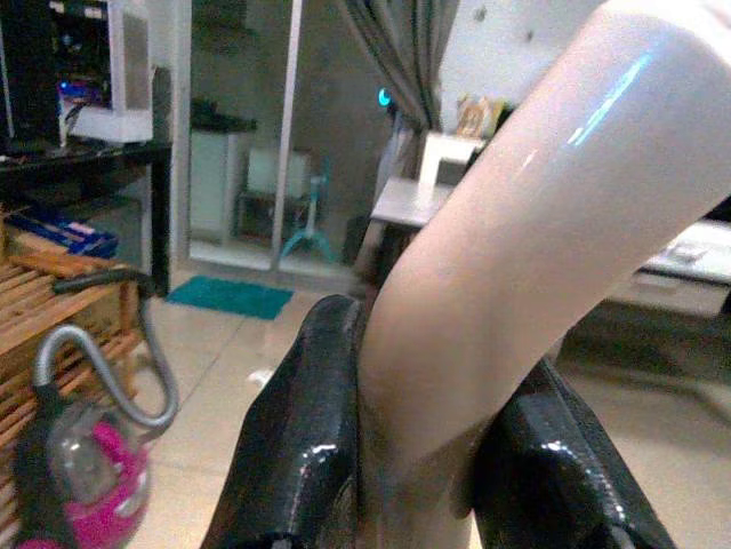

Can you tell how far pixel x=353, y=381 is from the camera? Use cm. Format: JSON {"value_cm": 6.0}
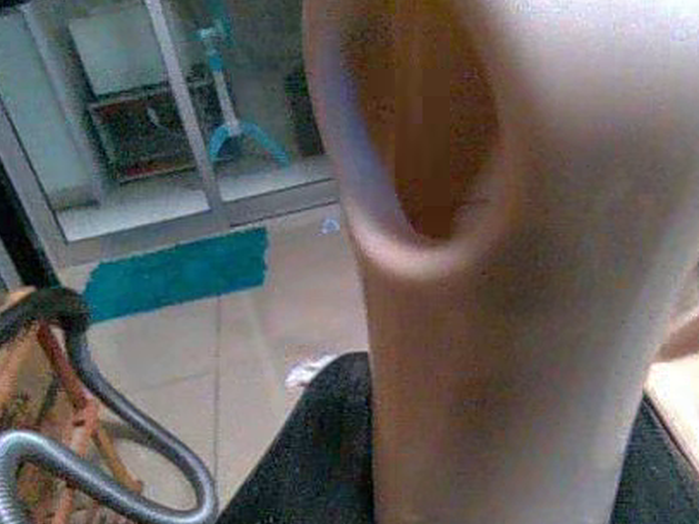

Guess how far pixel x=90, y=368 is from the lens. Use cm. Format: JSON {"value_cm": 103.6}
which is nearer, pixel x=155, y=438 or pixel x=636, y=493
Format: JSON {"value": "pixel x=636, y=493"}
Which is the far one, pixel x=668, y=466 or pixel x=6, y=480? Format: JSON {"value": "pixel x=6, y=480"}
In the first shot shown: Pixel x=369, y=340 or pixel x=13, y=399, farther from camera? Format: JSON {"value": "pixel x=13, y=399"}
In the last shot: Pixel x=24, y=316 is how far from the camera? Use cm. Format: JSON {"value_cm": 79.1}
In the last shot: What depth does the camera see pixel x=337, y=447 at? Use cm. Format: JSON {"value_cm": 6.3}
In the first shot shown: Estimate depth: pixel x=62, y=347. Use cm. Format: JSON {"value_cm": 86.9}
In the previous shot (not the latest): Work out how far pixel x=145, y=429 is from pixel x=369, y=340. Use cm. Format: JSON {"value_cm": 116.9}
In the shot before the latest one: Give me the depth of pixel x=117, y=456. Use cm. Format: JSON {"value_cm": 85.4}
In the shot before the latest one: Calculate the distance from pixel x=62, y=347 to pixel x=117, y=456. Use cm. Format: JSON {"value_cm": 23.1}
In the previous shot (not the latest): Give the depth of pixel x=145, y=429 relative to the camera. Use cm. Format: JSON {"value_cm": 105.5}
